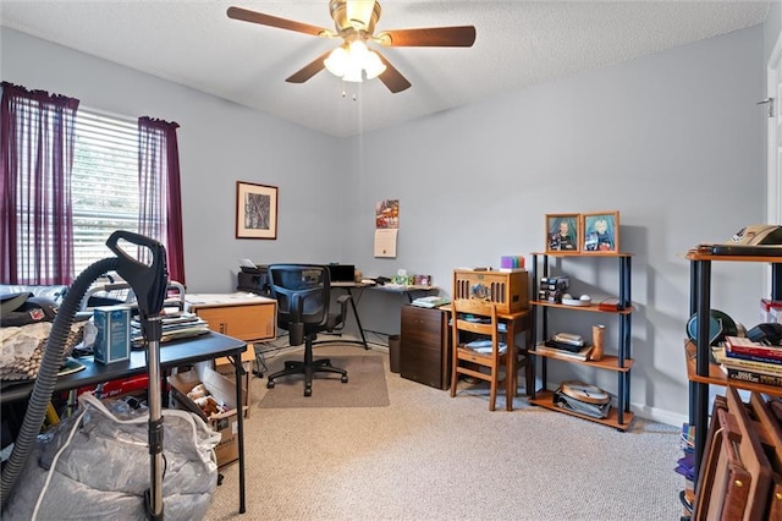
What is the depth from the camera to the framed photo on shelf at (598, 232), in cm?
253.3
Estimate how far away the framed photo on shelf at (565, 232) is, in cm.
271.1
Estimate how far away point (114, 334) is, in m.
1.270
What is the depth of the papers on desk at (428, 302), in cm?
333.6
